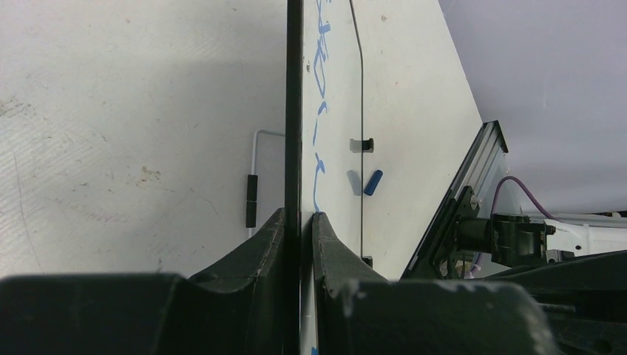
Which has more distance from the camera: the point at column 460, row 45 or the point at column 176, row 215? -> point at column 460, row 45
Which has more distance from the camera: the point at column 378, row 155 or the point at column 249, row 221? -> point at column 378, row 155
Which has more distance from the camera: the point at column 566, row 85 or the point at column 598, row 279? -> point at column 566, row 85
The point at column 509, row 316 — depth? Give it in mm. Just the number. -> 31
